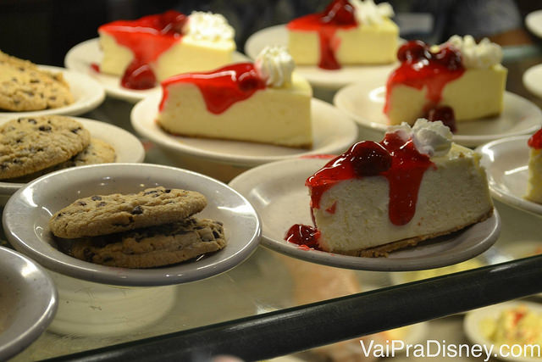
Say which is nearer to the lens: the cheesecake slice at (396, 192) or the round white saucer at (108, 82).
cheesecake slice
Give an estimate of the overall length of the round white saucer at (108, 82). (in centimeters) Just the number.
16
Is the cheesecake slice at (396, 192) more than 4 centimetres in width? Yes or no?
yes
Give the true size of the shallow white dish at (293, 208) along its longest axis. (in centimeters) Just the number.
16
Tell me the distance from the viewpoint to the graham cracker crust at (405, 242). (in centimeters) Just the number.
65
Any idea how far the whipped cream swirl at (425, 136) is from the cheesecake slice at (396, 192), in centimeters? Just the number.
4
how long the chocolate chip cookie at (150, 245) is, in centimeters? Just the number.
9
which is deeper the shallow white dish at (293, 208) or the chocolate chip cookie at (150, 245)
shallow white dish
